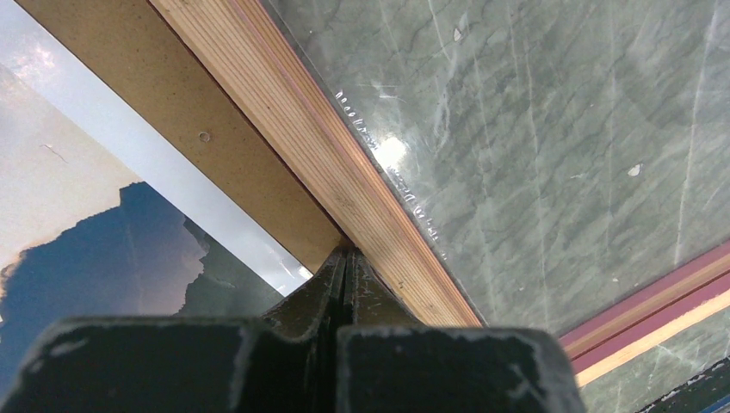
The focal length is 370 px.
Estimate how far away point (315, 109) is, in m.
0.117
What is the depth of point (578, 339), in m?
0.217
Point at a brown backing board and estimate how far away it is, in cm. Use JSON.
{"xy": [113, 32], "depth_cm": 9.9}
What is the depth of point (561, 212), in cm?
17.1
